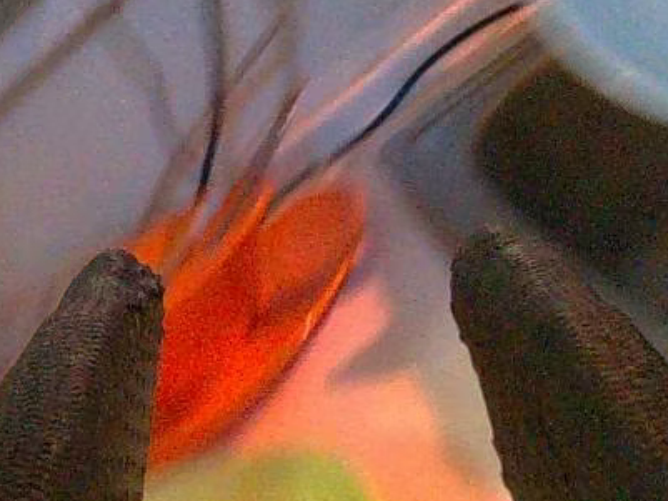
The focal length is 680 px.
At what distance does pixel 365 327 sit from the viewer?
0.971ft

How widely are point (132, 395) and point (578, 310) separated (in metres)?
0.05

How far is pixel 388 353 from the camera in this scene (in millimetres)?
268

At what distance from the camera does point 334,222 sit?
38.9 centimetres

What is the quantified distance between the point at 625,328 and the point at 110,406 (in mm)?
57

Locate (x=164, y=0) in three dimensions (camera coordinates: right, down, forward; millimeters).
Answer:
(-121, -177, 462)

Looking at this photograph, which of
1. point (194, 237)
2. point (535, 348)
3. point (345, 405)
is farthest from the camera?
point (194, 237)

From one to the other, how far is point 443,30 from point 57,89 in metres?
0.29

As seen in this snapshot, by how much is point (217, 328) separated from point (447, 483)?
0.550ft

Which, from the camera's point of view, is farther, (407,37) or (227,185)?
(407,37)

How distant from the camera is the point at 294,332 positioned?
31.7 centimetres

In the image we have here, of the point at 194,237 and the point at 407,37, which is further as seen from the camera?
the point at 407,37

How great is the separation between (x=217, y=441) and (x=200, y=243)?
0.388 feet

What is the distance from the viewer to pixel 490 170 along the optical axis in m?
0.35

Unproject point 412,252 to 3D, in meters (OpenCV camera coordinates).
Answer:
(0.036, 0.001, 0.324)

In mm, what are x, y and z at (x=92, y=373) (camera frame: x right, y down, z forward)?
(-26, 13, 69)

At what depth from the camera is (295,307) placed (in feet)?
1.11

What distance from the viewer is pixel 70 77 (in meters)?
0.48

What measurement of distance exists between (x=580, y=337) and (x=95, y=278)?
0.06 metres

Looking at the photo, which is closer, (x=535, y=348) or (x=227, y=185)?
(x=535, y=348)

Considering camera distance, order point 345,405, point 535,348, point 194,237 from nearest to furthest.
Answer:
point 535,348, point 345,405, point 194,237

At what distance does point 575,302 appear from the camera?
0.264 feet

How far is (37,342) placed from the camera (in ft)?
0.24
